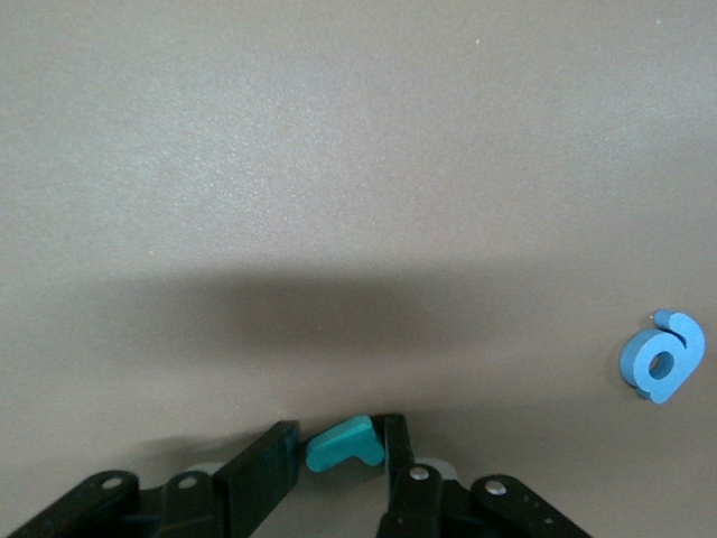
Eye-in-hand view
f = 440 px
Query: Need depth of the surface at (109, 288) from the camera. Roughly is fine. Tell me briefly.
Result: About 138 millimetres from the camera.
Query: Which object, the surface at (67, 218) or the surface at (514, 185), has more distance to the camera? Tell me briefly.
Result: The more distant is the surface at (514, 185).
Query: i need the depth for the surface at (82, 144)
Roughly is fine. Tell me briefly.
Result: 133 millimetres from the camera.
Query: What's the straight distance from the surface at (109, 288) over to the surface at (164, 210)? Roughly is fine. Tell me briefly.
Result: Around 31 millimetres, point to point.
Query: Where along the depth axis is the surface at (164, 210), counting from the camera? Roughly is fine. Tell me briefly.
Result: About 139 millimetres from the camera.
